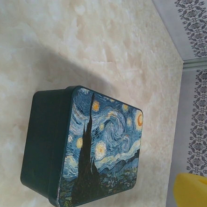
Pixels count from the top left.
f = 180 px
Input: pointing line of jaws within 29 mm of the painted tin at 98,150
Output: no
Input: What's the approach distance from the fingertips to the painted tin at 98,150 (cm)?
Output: 11.1
